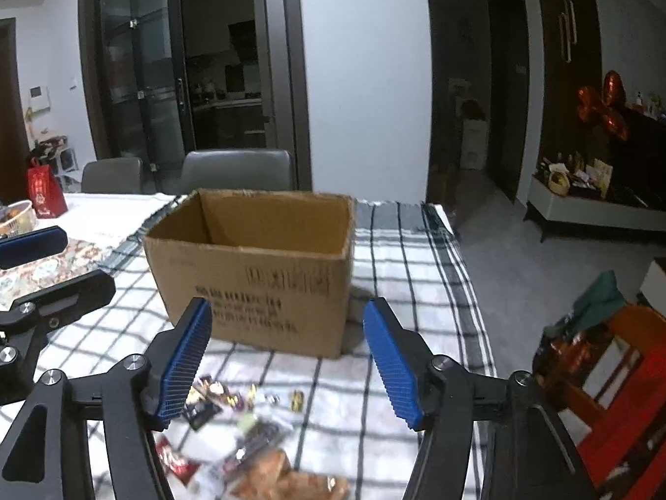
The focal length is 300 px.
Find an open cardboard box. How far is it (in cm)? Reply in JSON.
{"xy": [254, 270], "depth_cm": 29.1}
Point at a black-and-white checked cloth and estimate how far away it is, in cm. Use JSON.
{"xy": [412, 270], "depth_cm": 47.2}
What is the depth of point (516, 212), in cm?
207.4
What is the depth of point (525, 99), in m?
1.869
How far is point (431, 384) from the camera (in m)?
0.072
